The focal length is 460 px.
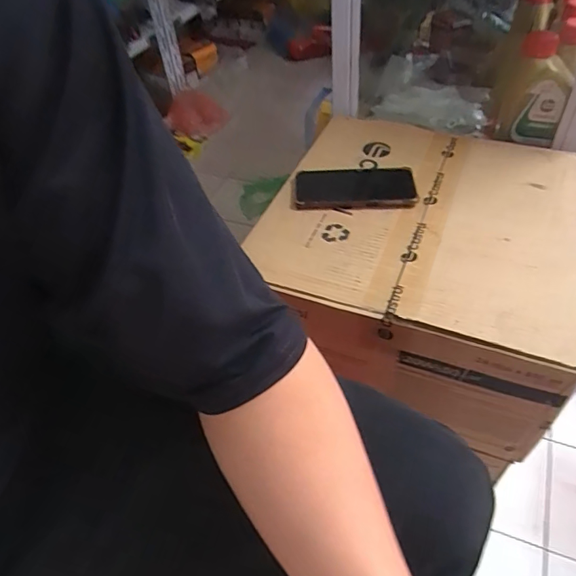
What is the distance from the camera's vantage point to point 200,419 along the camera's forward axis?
283 millimetres

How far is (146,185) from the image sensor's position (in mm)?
207

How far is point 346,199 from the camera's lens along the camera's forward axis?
2.038 feet

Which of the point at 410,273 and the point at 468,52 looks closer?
the point at 410,273

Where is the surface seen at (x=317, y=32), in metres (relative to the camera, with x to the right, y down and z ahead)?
(0.144, -1.196, 2.206)

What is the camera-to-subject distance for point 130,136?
0.20 m

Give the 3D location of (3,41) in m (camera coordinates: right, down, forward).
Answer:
(-0.089, -0.077, 0.153)

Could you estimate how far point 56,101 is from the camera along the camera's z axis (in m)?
0.17

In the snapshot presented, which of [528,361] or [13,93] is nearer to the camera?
[13,93]

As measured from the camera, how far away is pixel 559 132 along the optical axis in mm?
686

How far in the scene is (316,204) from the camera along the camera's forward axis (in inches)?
24.78

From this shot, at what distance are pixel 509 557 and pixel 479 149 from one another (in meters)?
0.65

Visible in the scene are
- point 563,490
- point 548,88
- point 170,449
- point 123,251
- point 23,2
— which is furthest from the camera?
point 563,490

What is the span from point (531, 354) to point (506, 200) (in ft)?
0.88

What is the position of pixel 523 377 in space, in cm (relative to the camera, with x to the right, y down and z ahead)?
(24.2, 9.1, 46.1)

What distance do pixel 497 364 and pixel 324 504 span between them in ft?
0.95

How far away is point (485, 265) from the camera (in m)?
0.54

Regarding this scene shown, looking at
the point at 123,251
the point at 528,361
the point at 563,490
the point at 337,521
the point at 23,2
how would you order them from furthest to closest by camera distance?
the point at 563,490, the point at 528,361, the point at 337,521, the point at 123,251, the point at 23,2

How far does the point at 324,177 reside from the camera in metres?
0.67

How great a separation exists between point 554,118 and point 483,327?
41.9 centimetres

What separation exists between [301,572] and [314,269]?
34.2 cm

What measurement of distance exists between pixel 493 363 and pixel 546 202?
0.900ft

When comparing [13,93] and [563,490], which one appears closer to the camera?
[13,93]
